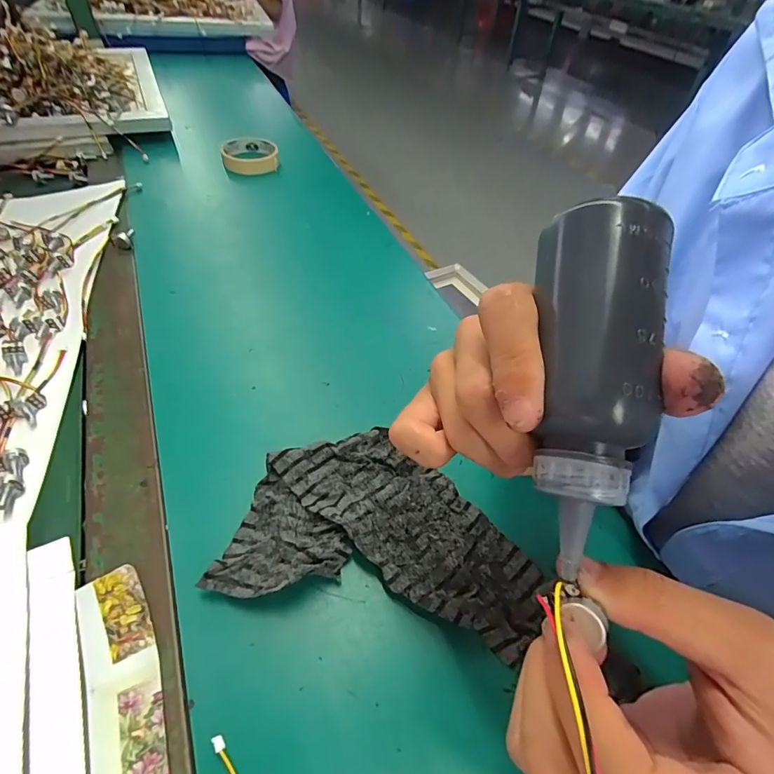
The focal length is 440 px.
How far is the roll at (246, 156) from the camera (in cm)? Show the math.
Endpoints: (220, 155), (279, 155)
Physical span ~ 9.0 cm
Span in the image = 279 - 220 = 59 px
Depth = focal length * physical span / span in the image = 440 * 9.0 / 59 = 67.1 cm
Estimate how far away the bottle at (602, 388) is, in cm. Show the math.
Endpoints: (600, 199), (573, 582)
Physical span ~ 13.1 cm
Span in the image = sqrt((600 - 573)**2 + (582 - 199)**2) = 384 px
Depth = focal length * physical span / span in the image = 440 * 13.1 / 384 = 15.0 cm
